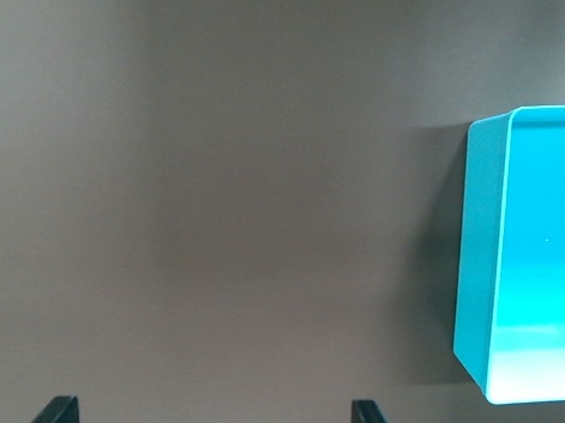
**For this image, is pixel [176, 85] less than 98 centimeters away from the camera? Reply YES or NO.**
YES

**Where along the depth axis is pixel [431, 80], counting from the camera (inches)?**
22

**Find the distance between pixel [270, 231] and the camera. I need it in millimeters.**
570

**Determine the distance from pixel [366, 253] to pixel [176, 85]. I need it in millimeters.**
304

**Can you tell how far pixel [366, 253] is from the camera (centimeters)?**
59

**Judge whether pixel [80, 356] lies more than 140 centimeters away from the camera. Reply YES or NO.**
NO

